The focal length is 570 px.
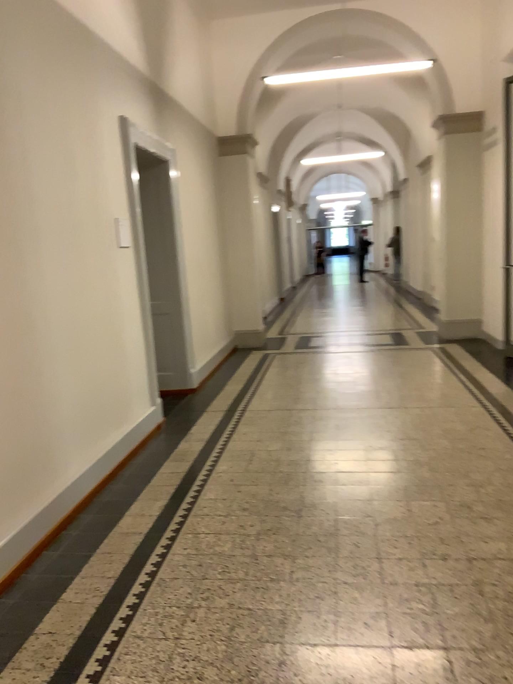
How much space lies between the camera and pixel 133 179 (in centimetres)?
463

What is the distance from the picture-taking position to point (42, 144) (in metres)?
3.19

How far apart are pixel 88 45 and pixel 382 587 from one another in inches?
149

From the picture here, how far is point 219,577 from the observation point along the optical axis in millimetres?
2576

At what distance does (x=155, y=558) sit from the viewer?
2.78 meters

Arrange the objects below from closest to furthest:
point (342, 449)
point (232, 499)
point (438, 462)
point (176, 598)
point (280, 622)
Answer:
point (280, 622) < point (176, 598) < point (232, 499) < point (438, 462) < point (342, 449)

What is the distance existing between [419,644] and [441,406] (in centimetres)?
303

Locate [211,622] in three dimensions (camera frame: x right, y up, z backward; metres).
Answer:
(-0.18, -1.12, -2.27)

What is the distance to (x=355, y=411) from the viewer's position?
4.90m

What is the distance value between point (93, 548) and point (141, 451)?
1409 millimetres

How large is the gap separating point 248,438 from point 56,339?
1745 mm

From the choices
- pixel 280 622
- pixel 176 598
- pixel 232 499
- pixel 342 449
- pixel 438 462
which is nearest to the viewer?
pixel 280 622

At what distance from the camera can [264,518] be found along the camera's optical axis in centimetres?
311

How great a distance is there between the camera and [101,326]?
3.88 metres

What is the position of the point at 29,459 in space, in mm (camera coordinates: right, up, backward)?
(-1163, -610, -2920)

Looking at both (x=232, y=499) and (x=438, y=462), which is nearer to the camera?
(x=232, y=499)

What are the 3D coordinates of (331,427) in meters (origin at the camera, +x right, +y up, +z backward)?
(0.58, -0.69, -4.53)

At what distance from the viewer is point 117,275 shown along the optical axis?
13.8ft

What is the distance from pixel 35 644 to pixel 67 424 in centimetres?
133

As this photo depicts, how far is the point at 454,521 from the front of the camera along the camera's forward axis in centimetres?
296

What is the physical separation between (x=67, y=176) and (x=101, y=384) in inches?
53.1
